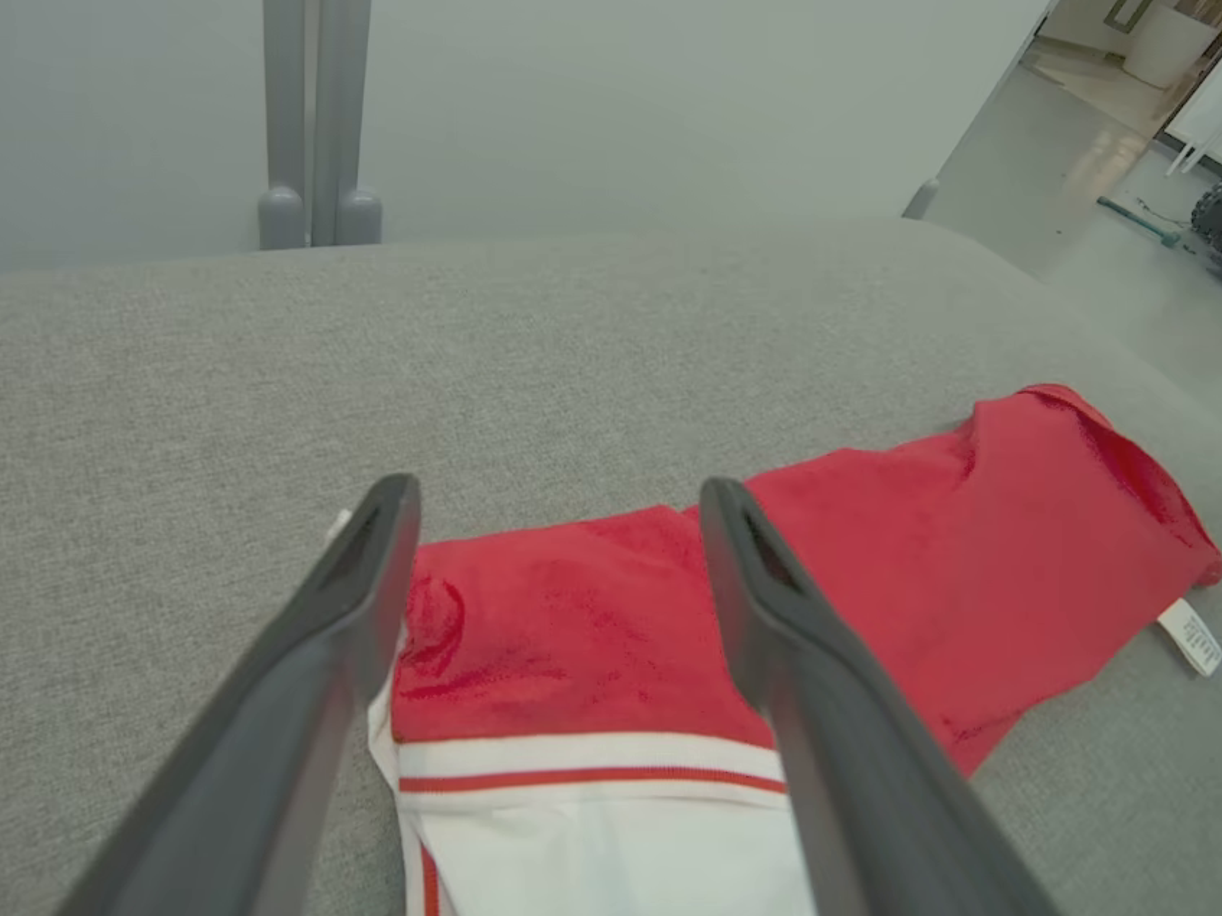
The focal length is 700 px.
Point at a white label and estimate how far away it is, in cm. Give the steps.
Pixel: (1201, 648)
Edge pixels: (1170, 608), (1216, 669)
Apparent span = √((1216 − 1170)² + (669 − 608)²) = 76 px
Physical span ≈ 3.5 cm
Distance from the camera = focal length × physical span ÷ apparent span = 700 × 3.5 ÷ 76 = 32.2 cm
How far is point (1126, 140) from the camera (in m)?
3.123
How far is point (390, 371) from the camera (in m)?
0.307
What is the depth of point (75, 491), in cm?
23.2
